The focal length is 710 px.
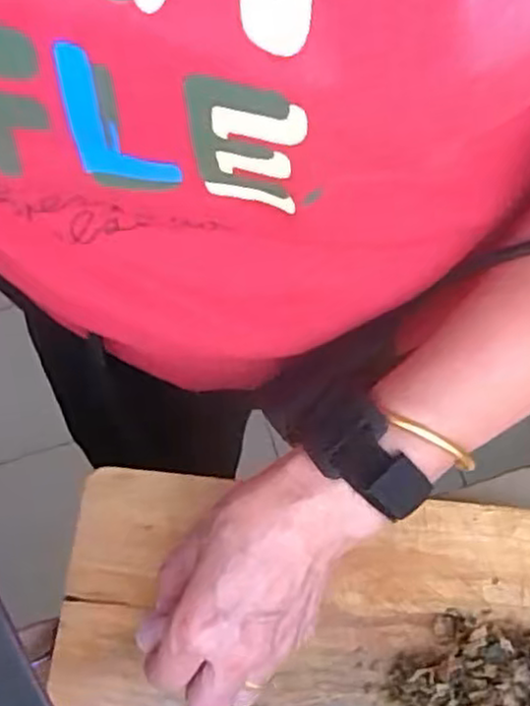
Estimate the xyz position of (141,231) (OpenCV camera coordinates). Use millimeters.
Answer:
(-44, -41, 282)

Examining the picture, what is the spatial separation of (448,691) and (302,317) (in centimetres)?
20.1

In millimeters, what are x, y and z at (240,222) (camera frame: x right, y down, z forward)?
(-7, -41, 252)

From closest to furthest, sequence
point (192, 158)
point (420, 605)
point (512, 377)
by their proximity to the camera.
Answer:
1. point (192, 158)
2. point (512, 377)
3. point (420, 605)

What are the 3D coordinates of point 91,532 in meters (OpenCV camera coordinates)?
(-0.098, 0.104, 0.402)

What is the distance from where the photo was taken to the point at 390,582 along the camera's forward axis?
14.73 inches

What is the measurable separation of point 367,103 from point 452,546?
0.874 ft

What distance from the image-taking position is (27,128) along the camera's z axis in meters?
0.23

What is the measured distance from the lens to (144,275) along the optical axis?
30.2cm

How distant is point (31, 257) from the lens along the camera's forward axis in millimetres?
297

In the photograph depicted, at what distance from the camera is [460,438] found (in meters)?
0.29

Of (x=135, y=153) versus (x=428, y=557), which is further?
(x=428, y=557)

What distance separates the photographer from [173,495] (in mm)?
405

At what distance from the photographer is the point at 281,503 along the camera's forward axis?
301 mm

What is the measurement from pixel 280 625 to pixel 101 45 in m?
0.23

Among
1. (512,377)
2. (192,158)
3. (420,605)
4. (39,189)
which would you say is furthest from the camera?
(420,605)

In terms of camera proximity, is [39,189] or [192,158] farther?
[39,189]

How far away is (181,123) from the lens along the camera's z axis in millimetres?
208

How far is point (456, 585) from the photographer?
0.37 m

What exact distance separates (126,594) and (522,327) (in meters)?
0.26

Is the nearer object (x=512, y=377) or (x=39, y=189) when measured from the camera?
(x=39, y=189)

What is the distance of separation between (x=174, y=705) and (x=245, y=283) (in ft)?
0.75

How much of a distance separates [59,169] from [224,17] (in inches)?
3.29
